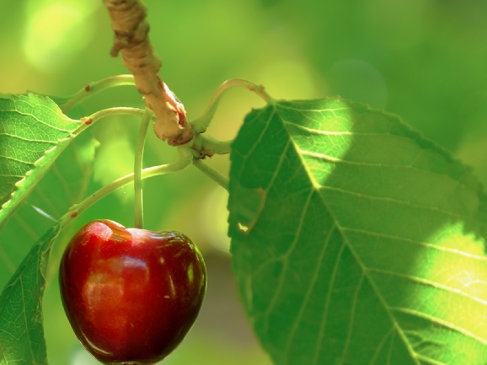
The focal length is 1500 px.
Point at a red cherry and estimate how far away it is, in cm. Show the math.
Pixel: (131, 292)
Endpoints: (67, 247), (187, 331)
Apparent size = sqrt((187 - 67)^2 + (331 - 247)^2) = 146 px
True size ≈ 2.4 cm
Distance from the camera = focal length * true size / apparent size = 1500 * 2.4 / 146 = 24.7 cm
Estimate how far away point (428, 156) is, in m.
0.239
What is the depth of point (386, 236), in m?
0.239
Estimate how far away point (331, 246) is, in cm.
23.9
